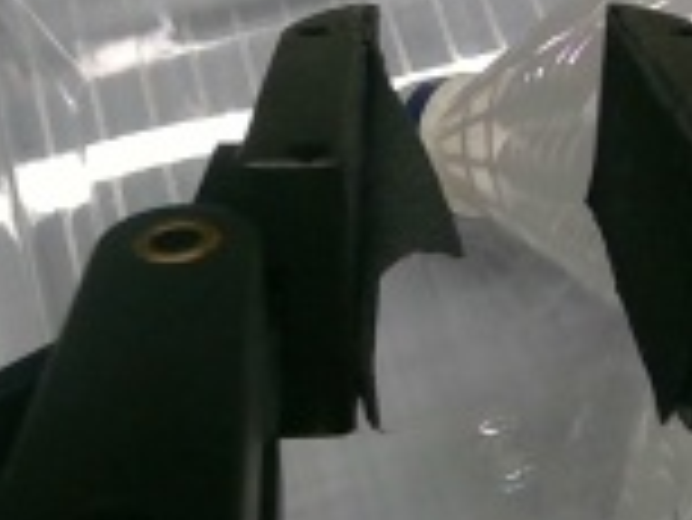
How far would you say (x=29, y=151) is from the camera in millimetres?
201

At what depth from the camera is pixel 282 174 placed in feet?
0.271

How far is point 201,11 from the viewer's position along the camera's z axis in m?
0.206

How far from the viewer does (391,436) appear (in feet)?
0.617

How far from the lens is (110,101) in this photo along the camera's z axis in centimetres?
20.3

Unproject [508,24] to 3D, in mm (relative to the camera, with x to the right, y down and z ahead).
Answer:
(35, -51, 205)

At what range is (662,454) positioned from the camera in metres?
0.182

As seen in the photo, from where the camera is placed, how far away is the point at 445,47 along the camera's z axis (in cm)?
20.4

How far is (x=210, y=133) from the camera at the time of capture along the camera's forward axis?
0.658 ft

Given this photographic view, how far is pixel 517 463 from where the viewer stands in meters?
0.187

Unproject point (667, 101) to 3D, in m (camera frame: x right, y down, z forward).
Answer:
(0.031, -0.015, 0.090)

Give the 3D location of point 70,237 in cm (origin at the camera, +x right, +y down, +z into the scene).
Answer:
(-5.3, -0.5, 19.7)
